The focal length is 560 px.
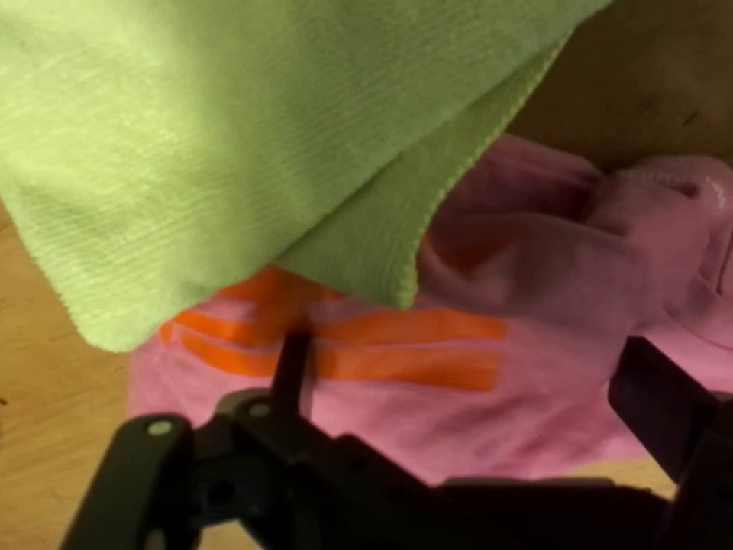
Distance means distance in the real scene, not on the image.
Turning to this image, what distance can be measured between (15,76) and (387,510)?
126mm

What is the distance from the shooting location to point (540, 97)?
0.489 feet

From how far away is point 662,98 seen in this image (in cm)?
14.7

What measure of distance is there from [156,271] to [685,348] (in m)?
0.149

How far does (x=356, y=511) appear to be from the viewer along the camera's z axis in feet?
0.266

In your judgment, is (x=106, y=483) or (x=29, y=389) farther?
(x=29, y=389)

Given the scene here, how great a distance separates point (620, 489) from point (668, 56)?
0.346 ft

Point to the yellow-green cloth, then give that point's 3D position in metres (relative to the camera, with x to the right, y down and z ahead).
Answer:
(211,152), at (-0.036, -0.028, 0.129)

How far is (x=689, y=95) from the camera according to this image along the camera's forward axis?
0.146 meters

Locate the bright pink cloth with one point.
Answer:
(570, 268)

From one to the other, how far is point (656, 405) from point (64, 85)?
0.524ft

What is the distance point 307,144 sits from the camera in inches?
4.82

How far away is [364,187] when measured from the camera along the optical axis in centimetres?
12.7

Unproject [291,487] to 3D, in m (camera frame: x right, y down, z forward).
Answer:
(-0.013, 0.037, 0.096)

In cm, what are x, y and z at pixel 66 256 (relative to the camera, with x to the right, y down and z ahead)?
(-7.4, -0.5, 13.7)

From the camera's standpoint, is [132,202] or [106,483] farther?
[132,202]

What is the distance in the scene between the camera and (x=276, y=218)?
5.15 inches

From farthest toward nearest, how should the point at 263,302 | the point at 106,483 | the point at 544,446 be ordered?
1. the point at 544,446
2. the point at 263,302
3. the point at 106,483

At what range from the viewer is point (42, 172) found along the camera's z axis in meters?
0.137
